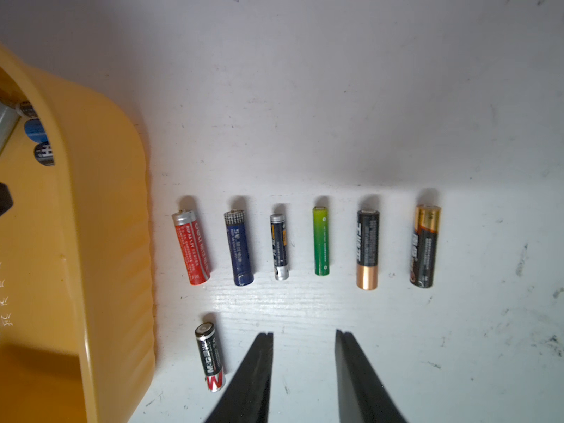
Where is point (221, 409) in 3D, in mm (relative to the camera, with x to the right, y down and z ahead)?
(-15, 48, 63)

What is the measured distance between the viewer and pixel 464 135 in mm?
133

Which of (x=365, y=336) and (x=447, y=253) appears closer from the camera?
(x=447, y=253)

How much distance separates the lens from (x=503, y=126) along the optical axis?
0.424ft

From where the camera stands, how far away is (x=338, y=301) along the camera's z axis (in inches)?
6.58

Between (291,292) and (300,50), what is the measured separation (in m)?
0.15

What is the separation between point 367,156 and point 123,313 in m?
0.17

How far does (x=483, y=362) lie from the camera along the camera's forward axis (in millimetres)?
160

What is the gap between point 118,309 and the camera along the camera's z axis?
146 mm

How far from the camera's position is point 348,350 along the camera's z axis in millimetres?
80

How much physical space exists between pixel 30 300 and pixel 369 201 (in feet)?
0.88

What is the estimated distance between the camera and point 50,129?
103mm

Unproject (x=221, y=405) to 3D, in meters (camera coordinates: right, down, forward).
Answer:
(-0.016, 0.048, 0.064)

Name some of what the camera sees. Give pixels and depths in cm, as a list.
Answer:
- black battery (210, 360): 17.9 cm

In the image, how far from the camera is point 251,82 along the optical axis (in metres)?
0.15

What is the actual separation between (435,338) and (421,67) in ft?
0.55

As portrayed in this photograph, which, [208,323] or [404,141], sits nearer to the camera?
[404,141]
